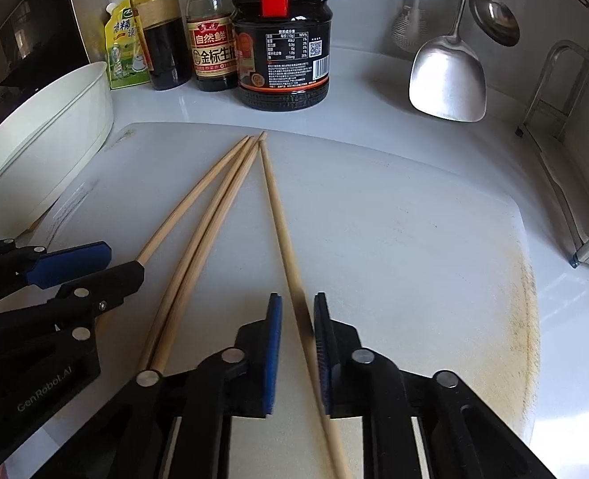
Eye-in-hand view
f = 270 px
What's the distance to the surface at (x=207, y=286) from the camera position? A rough figure will do. -> Approx. 14 cm
Could you estimate how far the surface at (x=344, y=81) is from the camera? A rough figure will do. -> Approx. 30 cm
Range to the surface at (x=300, y=468)? A rough figure will do. -> Approx. 9 cm
What depth does the camera see the surface at (x=490, y=236) at? A rough figure will do. -> Approx. 15 cm
How far is the surface at (x=177, y=291) from me, looking through this camera? A rough figure will do. -> Approx. 13 cm
I need to know if the surface at (x=498, y=388) is closer than 20 cm to the camera. -> Yes
Give me the direct distance from the surface at (x=490, y=236) to the surface at (x=177, y=291). A rough figure will do. -> Approx. 20 cm
Camera-to-surface at (x=456, y=285) range? A rough figure will do. -> Approx. 13 cm
